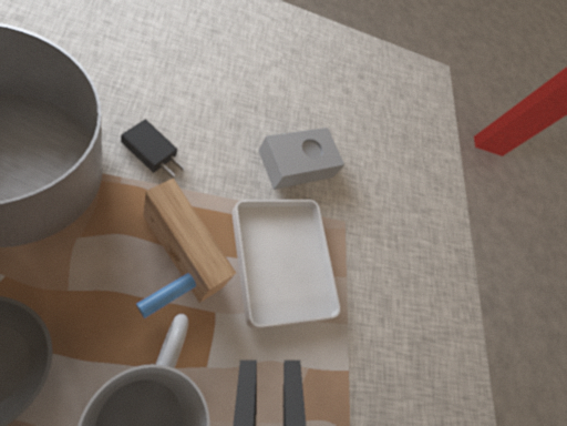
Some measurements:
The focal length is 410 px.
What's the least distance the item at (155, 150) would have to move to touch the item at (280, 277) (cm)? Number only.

6.1

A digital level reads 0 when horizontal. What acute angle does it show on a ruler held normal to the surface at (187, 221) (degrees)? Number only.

90

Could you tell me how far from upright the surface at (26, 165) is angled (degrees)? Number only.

90

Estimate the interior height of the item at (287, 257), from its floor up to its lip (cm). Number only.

1.2

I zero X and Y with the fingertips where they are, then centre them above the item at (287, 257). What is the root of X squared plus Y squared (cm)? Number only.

14.6

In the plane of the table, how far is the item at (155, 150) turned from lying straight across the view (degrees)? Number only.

39

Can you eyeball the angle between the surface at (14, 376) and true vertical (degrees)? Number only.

90

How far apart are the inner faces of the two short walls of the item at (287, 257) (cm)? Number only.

11.8

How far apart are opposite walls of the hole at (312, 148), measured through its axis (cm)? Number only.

2.5

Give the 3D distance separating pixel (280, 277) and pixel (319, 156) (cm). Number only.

13.9

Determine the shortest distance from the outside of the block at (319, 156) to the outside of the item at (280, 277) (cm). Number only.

1.9

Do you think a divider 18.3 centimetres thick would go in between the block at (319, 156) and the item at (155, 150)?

nope

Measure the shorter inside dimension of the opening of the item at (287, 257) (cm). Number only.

8.6

